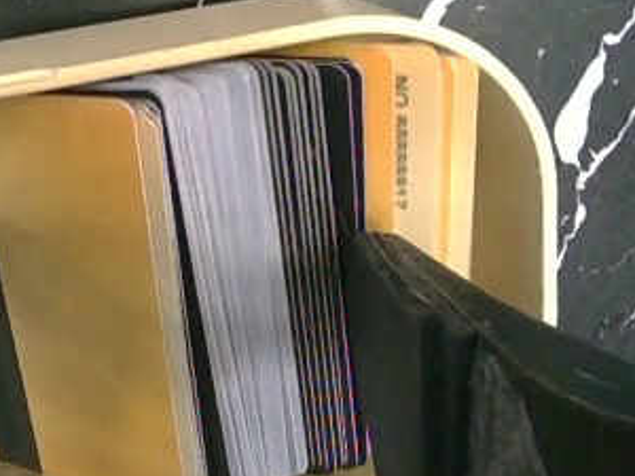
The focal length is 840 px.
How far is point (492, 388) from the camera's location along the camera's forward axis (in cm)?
8.7

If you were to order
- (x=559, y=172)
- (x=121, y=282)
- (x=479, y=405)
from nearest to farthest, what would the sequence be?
(x=479, y=405), (x=121, y=282), (x=559, y=172)

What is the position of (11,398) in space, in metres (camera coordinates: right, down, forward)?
(-0.062, 0.033, 0.167)

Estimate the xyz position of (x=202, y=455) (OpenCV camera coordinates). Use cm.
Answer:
(-2.2, 4.1, 16.1)

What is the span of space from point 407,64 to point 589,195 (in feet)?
0.28

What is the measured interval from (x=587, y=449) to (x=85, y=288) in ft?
0.33

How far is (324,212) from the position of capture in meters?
0.15

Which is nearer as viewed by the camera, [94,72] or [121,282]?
[94,72]

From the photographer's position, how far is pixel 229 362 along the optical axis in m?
0.15

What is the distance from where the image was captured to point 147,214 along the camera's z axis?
0.14m

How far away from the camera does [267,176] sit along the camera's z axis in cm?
14.1

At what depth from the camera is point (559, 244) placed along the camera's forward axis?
215mm

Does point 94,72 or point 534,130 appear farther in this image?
point 534,130

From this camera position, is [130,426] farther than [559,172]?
No

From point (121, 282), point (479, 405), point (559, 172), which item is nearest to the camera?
point (479, 405)

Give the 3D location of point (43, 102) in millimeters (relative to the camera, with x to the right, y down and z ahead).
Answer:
(-45, -22, 133)

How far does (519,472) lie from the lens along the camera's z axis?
81 mm

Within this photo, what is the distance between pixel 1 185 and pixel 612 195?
0.14 metres

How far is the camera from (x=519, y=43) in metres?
0.19

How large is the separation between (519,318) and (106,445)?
0.09 metres

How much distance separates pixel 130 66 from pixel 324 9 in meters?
0.04

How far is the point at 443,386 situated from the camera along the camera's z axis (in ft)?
0.33

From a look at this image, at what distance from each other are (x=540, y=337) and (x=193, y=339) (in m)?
0.07
